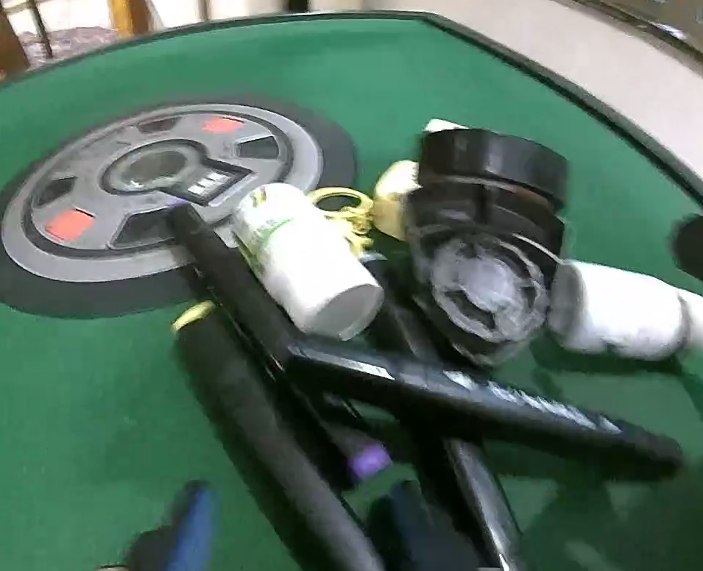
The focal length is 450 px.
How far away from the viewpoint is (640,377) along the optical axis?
6.30 inches

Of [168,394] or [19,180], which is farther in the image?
[19,180]

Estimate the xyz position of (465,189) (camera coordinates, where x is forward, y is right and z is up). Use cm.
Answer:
(14.2, 3.7, 3.2)

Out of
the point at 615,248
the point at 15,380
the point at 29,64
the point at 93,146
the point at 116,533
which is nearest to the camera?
the point at 116,533

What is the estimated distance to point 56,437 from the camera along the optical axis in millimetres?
121

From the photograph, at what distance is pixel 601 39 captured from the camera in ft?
3.123

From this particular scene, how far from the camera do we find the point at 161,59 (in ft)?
1.375

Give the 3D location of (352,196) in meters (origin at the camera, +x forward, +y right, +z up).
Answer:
(0.220, 0.001, 0.044)

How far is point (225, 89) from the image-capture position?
0.335m

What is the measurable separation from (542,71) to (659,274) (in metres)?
0.341

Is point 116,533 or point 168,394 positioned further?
point 168,394

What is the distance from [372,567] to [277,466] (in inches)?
1.44

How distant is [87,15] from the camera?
5.020ft

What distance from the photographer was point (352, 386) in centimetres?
11.3

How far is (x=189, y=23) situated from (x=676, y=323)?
2.229 m

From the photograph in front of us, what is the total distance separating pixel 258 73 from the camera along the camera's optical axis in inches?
14.43

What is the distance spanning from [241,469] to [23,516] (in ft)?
0.245

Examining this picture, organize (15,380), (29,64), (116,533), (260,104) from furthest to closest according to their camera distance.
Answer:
(29,64) → (260,104) → (15,380) → (116,533)

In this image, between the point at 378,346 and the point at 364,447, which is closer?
the point at 364,447

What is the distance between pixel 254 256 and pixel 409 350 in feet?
0.205

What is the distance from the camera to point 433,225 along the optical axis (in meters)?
0.143

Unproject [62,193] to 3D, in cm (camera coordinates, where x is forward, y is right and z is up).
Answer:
(22.3, -16.5, 6.2)

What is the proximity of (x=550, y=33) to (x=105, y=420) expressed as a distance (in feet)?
4.709
